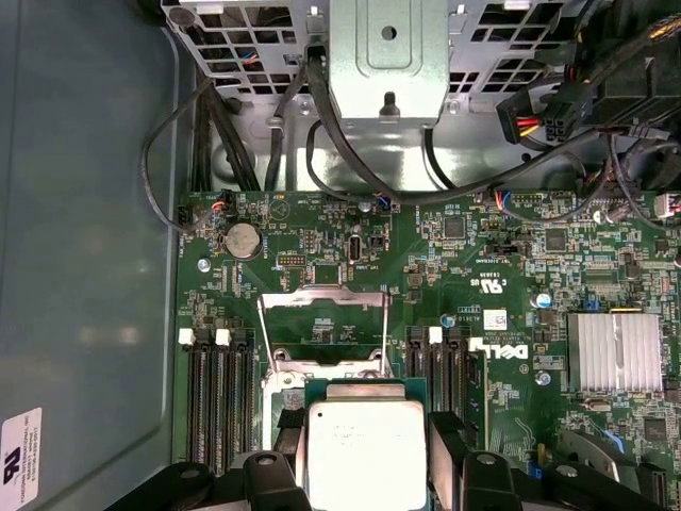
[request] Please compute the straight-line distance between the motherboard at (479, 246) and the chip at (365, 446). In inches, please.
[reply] 5.5
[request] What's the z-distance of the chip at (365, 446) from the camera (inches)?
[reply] 5.8
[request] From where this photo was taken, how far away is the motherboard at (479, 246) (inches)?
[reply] 9.6
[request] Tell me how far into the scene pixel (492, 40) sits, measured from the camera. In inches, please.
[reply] 8.0
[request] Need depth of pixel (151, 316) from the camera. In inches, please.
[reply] 8.7
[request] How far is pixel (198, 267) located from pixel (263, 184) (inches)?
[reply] 2.6
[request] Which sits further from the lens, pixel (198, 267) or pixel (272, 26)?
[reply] pixel (198, 267)
